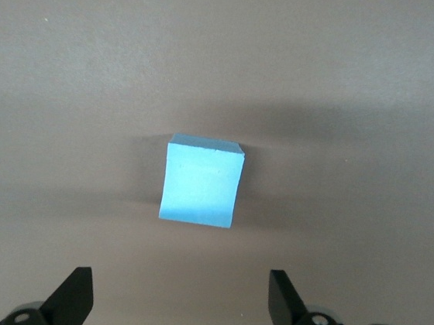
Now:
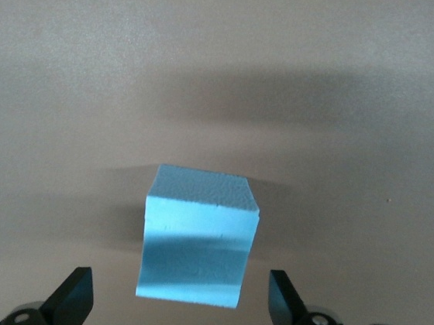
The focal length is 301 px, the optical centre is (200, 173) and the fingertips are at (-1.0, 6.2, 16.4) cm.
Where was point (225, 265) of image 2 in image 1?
[222, 194]
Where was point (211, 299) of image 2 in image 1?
[212, 220]
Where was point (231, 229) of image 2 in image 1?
[225, 166]
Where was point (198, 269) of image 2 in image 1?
[202, 196]
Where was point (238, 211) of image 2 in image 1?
[230, 153]
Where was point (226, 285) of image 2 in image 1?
[222, 209]
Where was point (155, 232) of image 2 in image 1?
[173, 168]
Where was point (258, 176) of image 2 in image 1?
[246, 142]
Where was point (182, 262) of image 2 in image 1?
[191, 190]
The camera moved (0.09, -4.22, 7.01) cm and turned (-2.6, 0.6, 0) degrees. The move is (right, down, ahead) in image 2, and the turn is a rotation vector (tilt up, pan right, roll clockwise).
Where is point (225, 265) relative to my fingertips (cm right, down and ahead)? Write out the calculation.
Same point in image 1: (222, 194)
Lens distortion: small
Without the rotation = (222, 194) rotated by (2.6, -0.6, 0) degrees = (219, 180)
Shift in y = 180 - 265 = -85 px
Pixels from centre = 180 - 173 = 7 px
Depth = (focal length * move down - pixels from centre * move ahead) / shift = (301 * (-4.22) - 7 * 7.01) / (-85) = (-1270.22 - 49.07) / (-85) = -1319.29 / (-85) = 15.5 cm
Right of the camera = (x - centre x) * depth / focal length = (225 - 200) * 15.5 / 301 = 1.3 cm
Down from the camera = (y - centre y) * depth / focal length = (265 - 173) * 15.5 / 301 = 4.7 cm
From the fingertips = (right, down, depth) - fingertips = (1.3, 4.7, 15.5) - (-1.0, 6.2, 16.4) = (2.3, -1.5, -0.9) cm
If I closed now, would that point be between the fingertips? maybe
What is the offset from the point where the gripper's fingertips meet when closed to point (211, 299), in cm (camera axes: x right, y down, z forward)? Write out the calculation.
Same point in image 1: (212, 220)
Lens distortion: small
Without the rotation = (212, 220) rotated by (2.6, -0.6, 0) degrees = (209, 206)
Shift in y = 206 - 299 = -93 px
Pixels from centre = 206 - 173 = 33 px
Depth = (focal length * move down - pixels from centre * move ahead) / shift = (301 * (-4.22) - 33 * 7.01) / (-93) = (-1270.22 - 231.33) / (-93) = -1501.55 / (-93) = 16.1 cm
Right of the camera = (x - centre x) * depth / focal length = (211 - 200) * 16.1 / 301 = 0.6 cm
Down from the camera = (y - centre y) * depth / focal length = (299 - 173) * 16.1 / 301 = 6.7 cm
From the fingertips = (right, down, depth) - fingertips = (0.6, 6.7, 16.1) - (-1.0, 6.2, 16.4) = (1.6, 0.5, -0.3) cm
If I closed now, would that point be between the fingertips? yes
